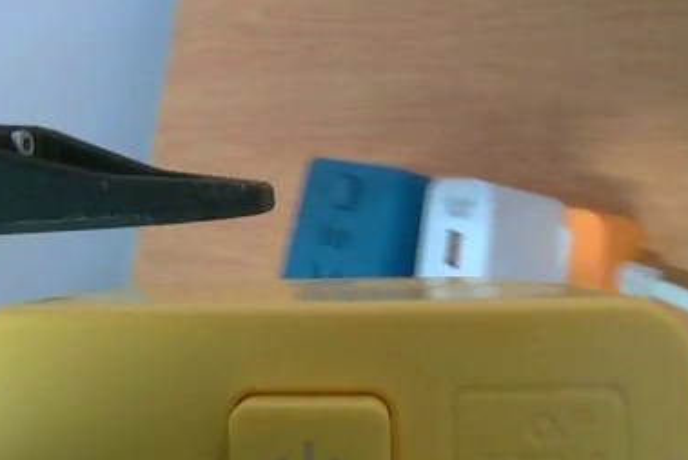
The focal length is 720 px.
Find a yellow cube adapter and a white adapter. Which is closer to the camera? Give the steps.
Yellow cube adapter: pixel (318, 457), depth ≈ 5.2 cm
White adapter: pixel (483, 230), depth ≈ 24.5 cm
Compare the depths: 5.2 < 24.5
Closer: yellow cube adapter
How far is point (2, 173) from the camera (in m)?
0.135
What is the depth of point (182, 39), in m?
0.612
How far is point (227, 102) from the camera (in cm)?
54.1
